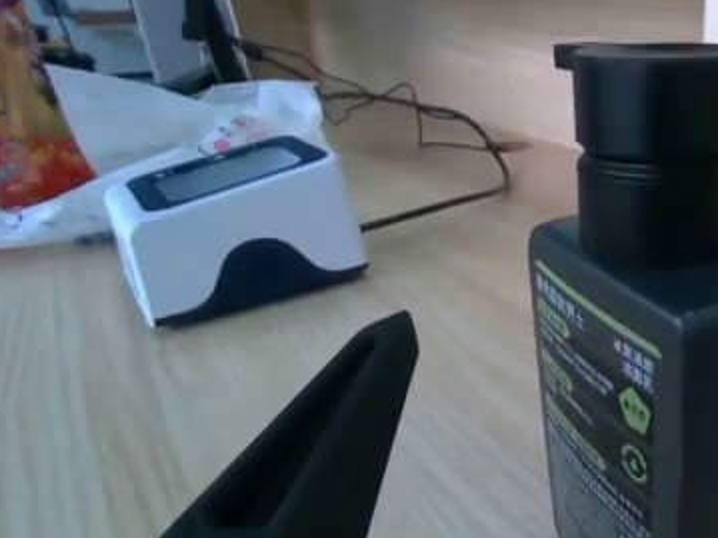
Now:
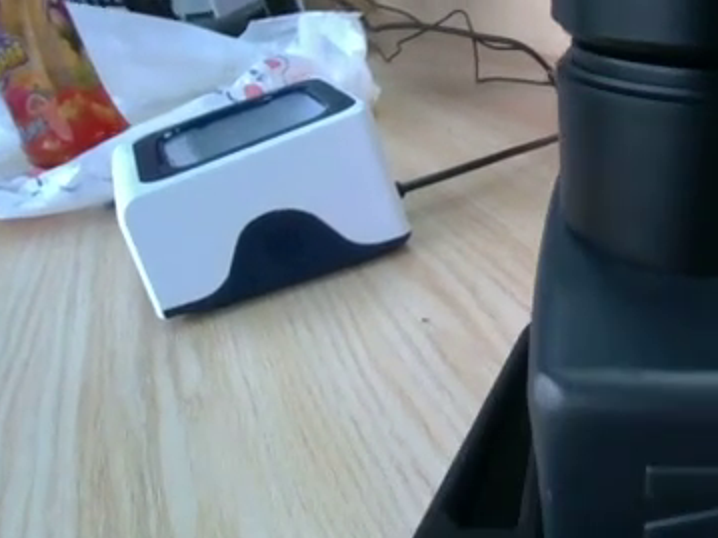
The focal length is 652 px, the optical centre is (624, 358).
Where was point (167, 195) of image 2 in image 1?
[167, 222]
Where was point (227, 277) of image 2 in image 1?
[212, 292]
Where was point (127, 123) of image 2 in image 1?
[92, 170]
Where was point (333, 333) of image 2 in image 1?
[306, 339]
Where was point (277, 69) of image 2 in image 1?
[242, 127]
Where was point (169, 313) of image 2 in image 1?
[158, 321]
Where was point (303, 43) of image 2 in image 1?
[261, 106]
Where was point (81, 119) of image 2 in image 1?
[50, 165]
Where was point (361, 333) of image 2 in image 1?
[331, 340]
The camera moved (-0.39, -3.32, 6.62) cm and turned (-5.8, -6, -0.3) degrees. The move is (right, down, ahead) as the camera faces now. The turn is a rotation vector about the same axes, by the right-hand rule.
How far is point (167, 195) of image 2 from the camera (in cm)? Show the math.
In image 1: (167, 222)
Lens distortion: small
Corrected for the turn = (167, 222) rotated by (5.8, 6, 0.3) degrees = (253, 160)
Disparity in x = 253 - 167 = 86 px
Pixels from centre = 253 - 624 = -371 px
Depth = (focal length * move right - pixels from centre * move ahead) / disparity = (652 * (-0.39) - (-371) * 6.62) / 86 = (-254.28 - (-2456.02)) / 86 = 2201.74 / 86 = 25.6 cm
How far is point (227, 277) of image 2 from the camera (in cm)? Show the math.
In image 1: (212, 292)
Lens distortion: small
Corrected for the turn = (212, 292) rotated by (5.8, 6, 0.3) degrees = (297, 228)
Disparity in x = 297 - 227 = 70 px
Pixels from centre = 297 - 624 = -327 px
Depth = (focal length * move right - pixels from centre * move ahead) / disparity = (652 * (-0.39) - (-327) * 6.62) / 70 = (-254.28 - (-2164.74)) / 70 = 1910.46 / 70 = 27.3 cm
